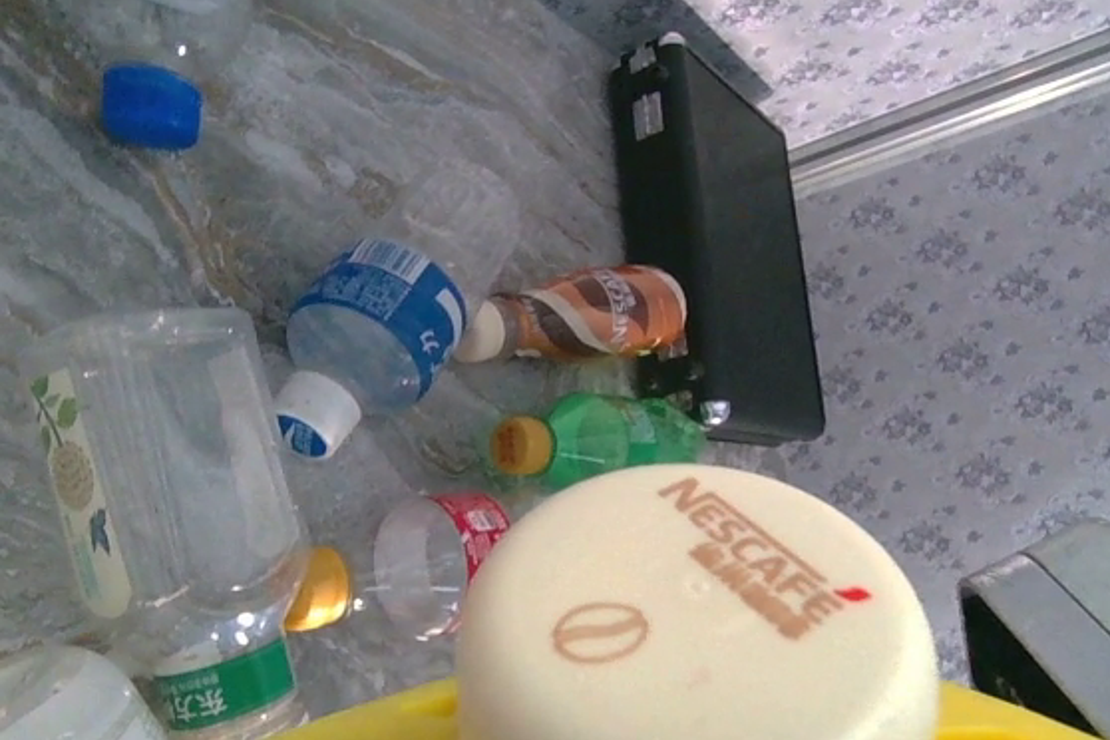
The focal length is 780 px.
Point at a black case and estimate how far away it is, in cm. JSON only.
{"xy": [717, 231], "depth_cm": 56.9}
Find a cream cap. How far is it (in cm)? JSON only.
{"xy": [697, 699], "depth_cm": 5.0}
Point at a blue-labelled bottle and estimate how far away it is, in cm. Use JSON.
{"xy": [378, 313], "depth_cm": 30.9}
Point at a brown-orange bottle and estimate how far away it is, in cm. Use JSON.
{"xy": [587, 313], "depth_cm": 44.5}
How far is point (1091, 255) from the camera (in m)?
0.716
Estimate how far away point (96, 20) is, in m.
0.296
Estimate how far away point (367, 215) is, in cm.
38.8
